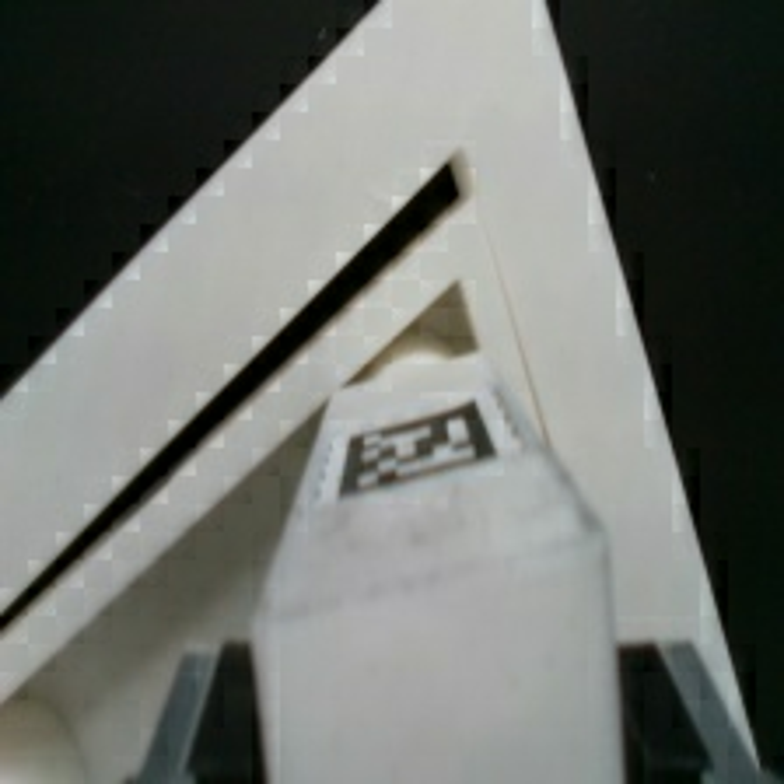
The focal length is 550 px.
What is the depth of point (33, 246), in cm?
13.5
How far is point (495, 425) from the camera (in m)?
0.067
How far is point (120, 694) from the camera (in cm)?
14.2
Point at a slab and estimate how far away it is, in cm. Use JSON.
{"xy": [183, 348], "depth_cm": 10.9}
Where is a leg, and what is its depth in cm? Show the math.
Pixel: (428, 579)
Edge pixels: (274, 563), (607, 563)
Span in pixels = 607 − 274 = 333 px
True span ≈ 3.0 cm
Depth = focal length × true span / span in pixels = 550 × 3.0 / 333 = 5.0 cm
